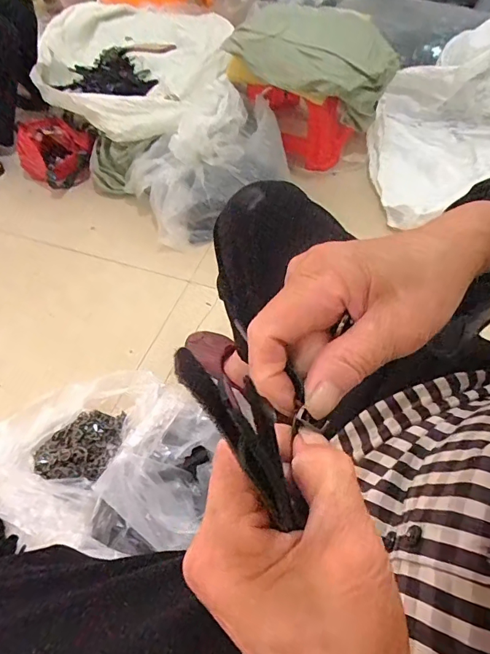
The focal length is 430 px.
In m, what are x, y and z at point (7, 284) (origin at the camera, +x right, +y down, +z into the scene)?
(-0.616, -0.111, 1.110)

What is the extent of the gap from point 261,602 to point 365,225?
1351 mm

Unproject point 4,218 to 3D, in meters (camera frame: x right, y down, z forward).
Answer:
(-0.703, -0.317, 1.251)

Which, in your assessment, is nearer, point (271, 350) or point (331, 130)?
point (271, 350)

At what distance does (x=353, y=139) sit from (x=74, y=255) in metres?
0.81

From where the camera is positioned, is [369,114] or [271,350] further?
[369,114]

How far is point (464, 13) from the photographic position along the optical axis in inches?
50.00

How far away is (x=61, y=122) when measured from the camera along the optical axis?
1.28 metres

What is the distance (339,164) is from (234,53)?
0.40m

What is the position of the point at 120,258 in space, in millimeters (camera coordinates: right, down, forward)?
(-325, -179, 1117)

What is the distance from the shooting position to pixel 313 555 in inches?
5.63

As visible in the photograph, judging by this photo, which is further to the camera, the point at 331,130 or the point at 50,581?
the point at 331,130

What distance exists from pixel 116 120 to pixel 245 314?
2.804ft

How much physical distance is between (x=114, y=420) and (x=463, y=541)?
28.48 inches

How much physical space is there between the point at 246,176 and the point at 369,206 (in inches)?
17.40

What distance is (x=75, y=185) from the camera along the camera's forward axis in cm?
135.2

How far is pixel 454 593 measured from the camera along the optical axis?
0.678 feet

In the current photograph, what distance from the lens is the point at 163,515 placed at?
0.60 meters

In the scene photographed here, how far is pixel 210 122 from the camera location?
1.07 meters

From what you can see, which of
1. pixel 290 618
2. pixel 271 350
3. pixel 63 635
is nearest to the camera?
pixel 290 618

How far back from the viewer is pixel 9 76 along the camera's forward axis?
127.8cm

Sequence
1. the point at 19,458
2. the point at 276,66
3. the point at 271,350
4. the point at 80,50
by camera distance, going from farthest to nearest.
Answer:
the point at 80,50 → the point at 276,66 → the point at 19,458 → the point at 271,350

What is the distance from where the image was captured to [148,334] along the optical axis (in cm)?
98.2
